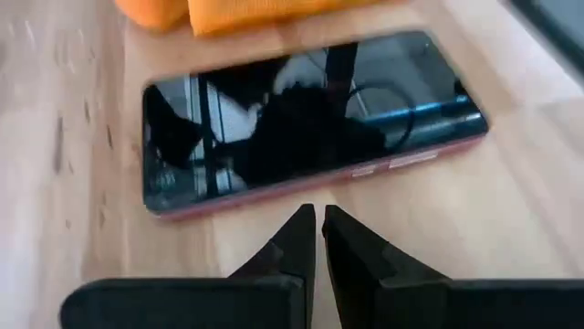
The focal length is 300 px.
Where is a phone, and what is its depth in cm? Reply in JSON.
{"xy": [275, 126], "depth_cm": 13.1}
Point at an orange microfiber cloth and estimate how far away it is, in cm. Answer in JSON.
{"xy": [220, 16], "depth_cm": 16.1}
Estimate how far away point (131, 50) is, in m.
0.162
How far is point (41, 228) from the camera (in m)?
0.116
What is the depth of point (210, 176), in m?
0.121
